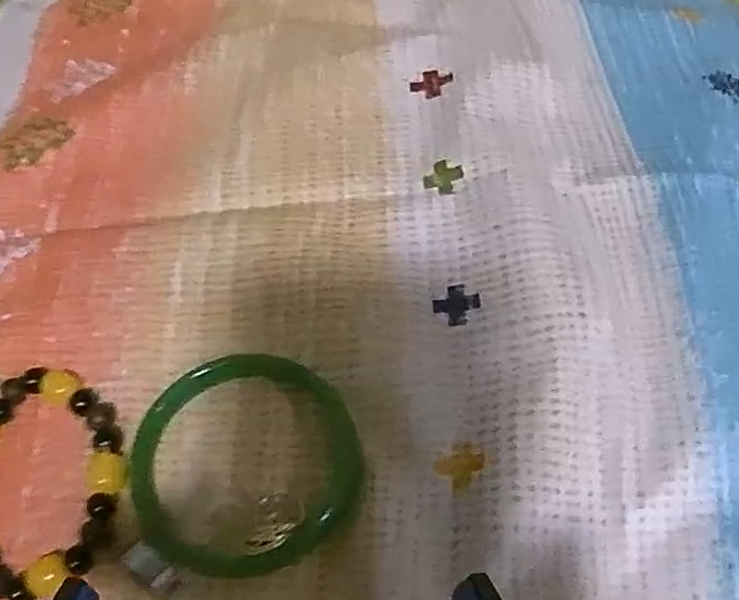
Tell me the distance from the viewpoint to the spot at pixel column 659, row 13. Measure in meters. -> 0.308 m
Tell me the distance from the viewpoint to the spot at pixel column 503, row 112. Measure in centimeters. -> 27.5 cm
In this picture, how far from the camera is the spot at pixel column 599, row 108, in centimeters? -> 27.3 cm
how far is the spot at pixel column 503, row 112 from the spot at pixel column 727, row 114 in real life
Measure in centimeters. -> 10.6 cm
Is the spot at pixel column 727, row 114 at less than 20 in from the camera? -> Yes
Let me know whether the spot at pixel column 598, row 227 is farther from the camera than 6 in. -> Yes
